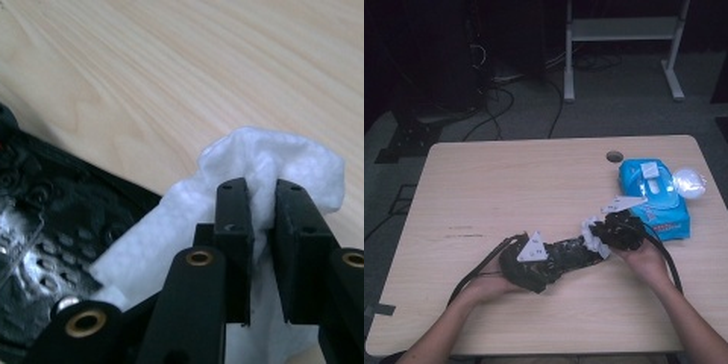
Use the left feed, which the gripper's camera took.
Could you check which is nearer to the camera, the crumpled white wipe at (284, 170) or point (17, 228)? I'd say the crumpled white wipe at (284, 170).
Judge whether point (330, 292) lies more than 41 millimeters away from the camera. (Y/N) Y
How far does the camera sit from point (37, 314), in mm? Depth: 104 millimeters.
